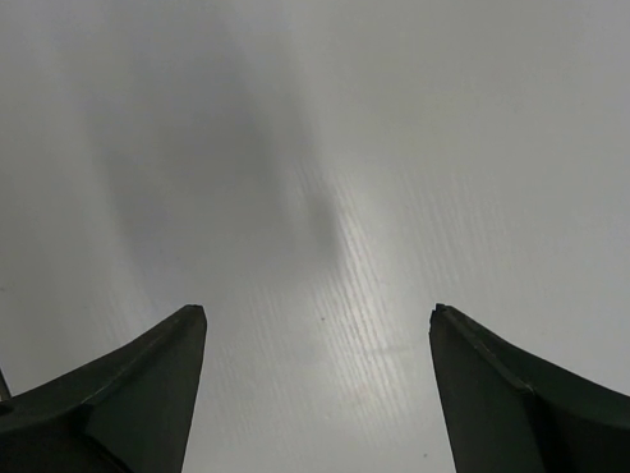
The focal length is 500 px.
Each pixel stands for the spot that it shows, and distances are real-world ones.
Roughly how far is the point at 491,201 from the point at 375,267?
86mm

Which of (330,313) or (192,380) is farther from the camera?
(330,313)

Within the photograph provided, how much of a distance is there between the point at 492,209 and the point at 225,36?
0.642ft

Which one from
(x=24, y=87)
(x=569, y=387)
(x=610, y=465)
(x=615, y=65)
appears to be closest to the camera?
(x=610, y=465)

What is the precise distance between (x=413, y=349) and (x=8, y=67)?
0.978 ft

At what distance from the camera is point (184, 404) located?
0.416 feet

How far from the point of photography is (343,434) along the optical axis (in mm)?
328

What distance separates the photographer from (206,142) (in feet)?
1.00

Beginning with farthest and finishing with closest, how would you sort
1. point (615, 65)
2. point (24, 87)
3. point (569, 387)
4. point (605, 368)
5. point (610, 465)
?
point (605, 368) → point (615, 65) → point (24, 87) → point (569, 387) → point (610, 465)

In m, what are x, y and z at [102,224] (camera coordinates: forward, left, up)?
(0.305, 0.128, 0.007)

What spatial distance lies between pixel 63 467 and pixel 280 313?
0.819 ft

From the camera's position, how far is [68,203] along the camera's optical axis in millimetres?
303

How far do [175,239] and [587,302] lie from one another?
10.68 inches

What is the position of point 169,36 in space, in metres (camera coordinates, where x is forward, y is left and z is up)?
(0.297, 0.085, 0.117)

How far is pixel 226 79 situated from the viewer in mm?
301

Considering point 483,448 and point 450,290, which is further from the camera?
point 450,290

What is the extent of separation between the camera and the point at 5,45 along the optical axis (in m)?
0.29

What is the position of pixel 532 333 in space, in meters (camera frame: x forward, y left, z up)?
(0.329, -0.145, -0.064)

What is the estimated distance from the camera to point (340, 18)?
0.30 meters

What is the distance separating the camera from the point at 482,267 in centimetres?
32.3

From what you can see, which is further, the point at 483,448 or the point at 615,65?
the point at 615,65

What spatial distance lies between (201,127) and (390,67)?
0.12 metres

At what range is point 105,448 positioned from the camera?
0.267 ft
